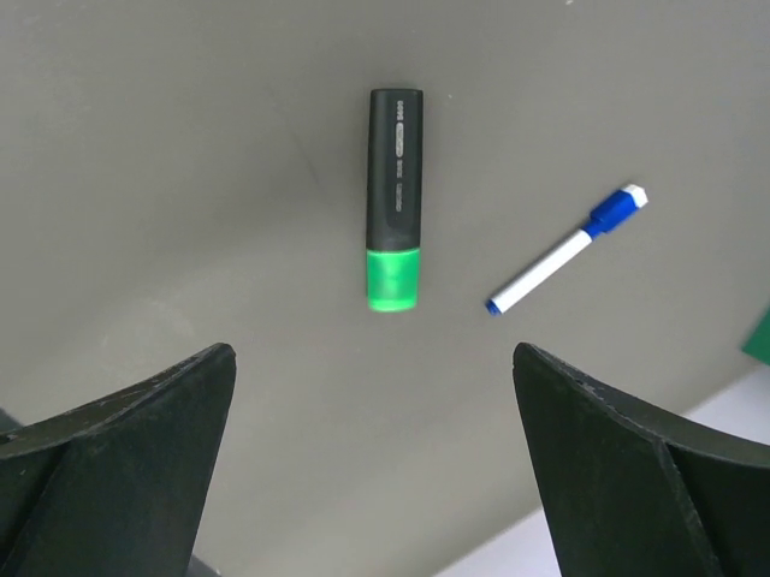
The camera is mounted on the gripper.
Compared with panning right, does panning the camera left carry less or more chance of the blue cap at (x=629, y=198) blocking the middle of the view?
=> less
Taking the gripper as zero, is the blue cap at (x=629, y=198)'s sideways error toward the camera's left or right?
=> right
